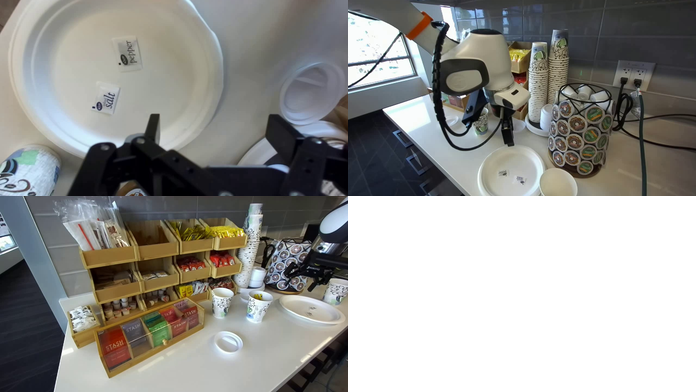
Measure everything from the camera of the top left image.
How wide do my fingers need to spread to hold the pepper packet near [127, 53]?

~0.026 m.

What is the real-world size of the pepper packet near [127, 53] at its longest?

~0.038 m.

